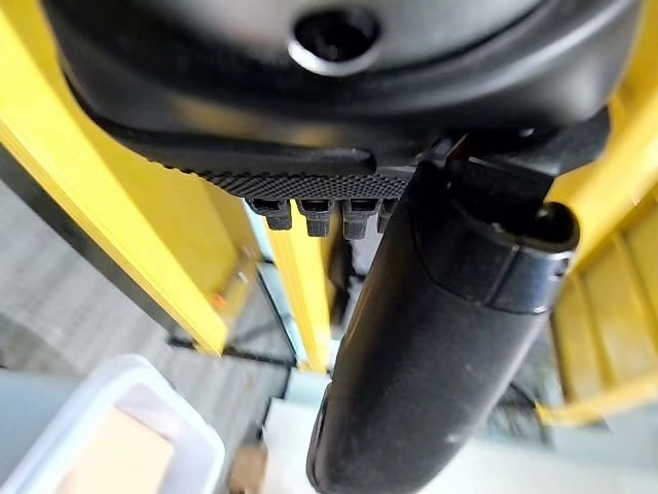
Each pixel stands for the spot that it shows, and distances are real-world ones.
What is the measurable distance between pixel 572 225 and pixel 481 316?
0.087 feet

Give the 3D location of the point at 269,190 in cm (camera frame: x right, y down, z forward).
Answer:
(-2.0, -2.0, 8.7)

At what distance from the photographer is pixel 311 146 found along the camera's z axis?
64 mm

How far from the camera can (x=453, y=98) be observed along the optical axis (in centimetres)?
5.3

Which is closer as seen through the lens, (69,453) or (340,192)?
(340,192)

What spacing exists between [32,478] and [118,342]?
2.364 feet

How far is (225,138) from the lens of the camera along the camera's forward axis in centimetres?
6.1

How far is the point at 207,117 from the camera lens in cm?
5.7

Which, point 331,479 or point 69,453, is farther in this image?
point 69,453

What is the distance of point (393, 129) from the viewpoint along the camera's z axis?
6.1 cm

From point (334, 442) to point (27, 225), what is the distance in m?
0.857

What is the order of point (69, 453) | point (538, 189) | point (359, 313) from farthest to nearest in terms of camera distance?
point (69, 453) → point (359, 313) → point (538, 189)

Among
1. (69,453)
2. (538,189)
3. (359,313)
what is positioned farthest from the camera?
(69,453)

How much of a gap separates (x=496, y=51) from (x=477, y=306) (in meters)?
0.046

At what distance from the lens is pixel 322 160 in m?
0.067

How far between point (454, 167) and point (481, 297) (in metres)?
0.028

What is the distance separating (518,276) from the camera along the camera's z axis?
0.063m

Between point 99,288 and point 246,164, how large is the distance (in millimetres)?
963

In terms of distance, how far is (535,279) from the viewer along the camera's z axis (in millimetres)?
63

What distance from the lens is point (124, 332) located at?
0.902 meters

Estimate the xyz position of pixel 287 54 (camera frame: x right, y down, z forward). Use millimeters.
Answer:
(-9, -33, 50)

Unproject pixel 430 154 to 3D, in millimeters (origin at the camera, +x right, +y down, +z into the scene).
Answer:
(19, -23, 66)
